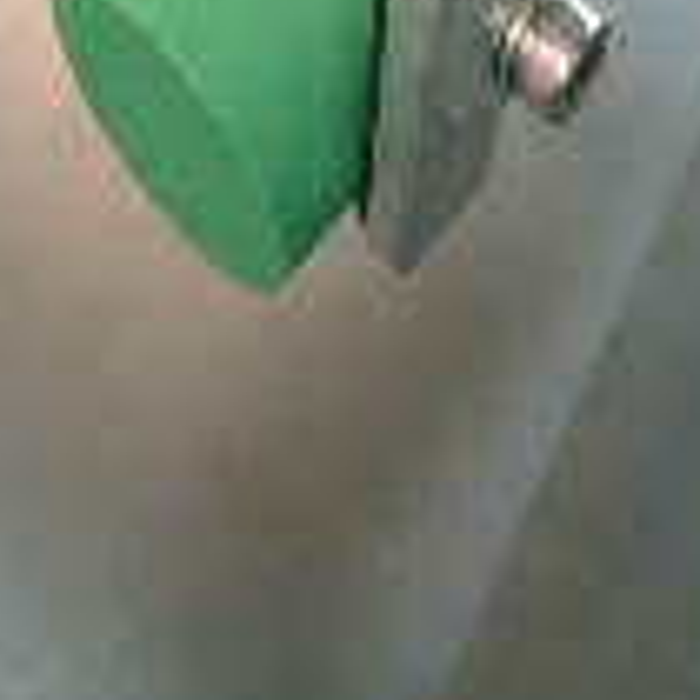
### Quick one: depth of point column 436, row 470? Answer in a sentence.
The depth of point column 436, row 470 is 21.7 cm.

### Is point column 676, row 663 nearer to the camera than point column 196, row 370, or the other way round? Answer in a sentence.
Between point column 196, row 370 and point column 676, row 663, the one closer to the camera is point column 676, row 663.

### Are the camera and point column 556, row 250 separated by more than 40 cm? Answer yes or no.
no

### If I'm looking through this camera, how far away is point column 656, row 76? Answer in a sentence.
The distance from the camera to point column 656, row 76 is 26.4 cm.

### What is the distance between point column 196, row 370 and point column 436, row 470, measured point to point? Answer in a sentence.
Between point column 196, row 370 and point column 436, row 470, the distance is 5.2 cm.

### What is the Euclidean distance between point column 383, row 323 and point column 10, row 596? Answer in a sentence.
A string stretched from point column 383, row 323 to point column 10, row 596 would measure 8.9 cm.

### Any idea how far point column 676, row 663 is from point column 656, row 76? Answer in a sentence.
In the real scene, point column 676, row 663 and point column 656, row 76 are separated by 13.5 cm, point to point.

### Which has the lower depth value, point column 383, row 323 or point column 10, row 596? Answer in a sentence.
Depth-wise, of point column 383, row 323 and point column 10, row 596, the nearer is point column 10, row 596.

